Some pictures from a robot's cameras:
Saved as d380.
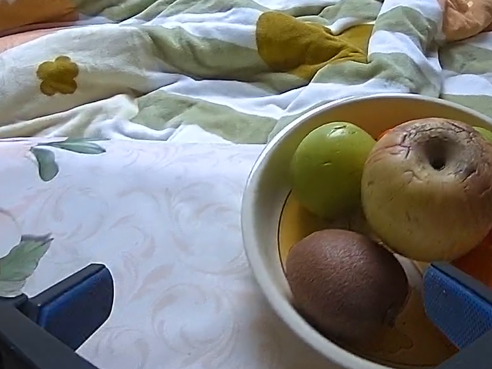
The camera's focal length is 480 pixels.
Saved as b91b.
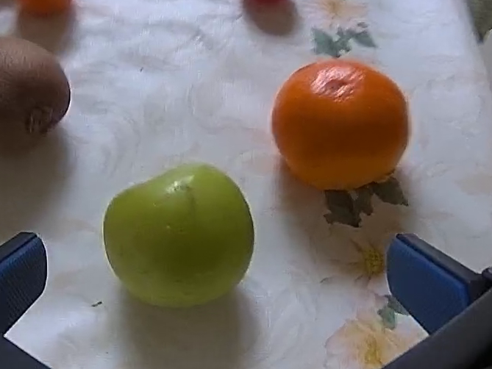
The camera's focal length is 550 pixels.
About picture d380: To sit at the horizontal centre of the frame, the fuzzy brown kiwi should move left.
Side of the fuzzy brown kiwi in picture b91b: left.
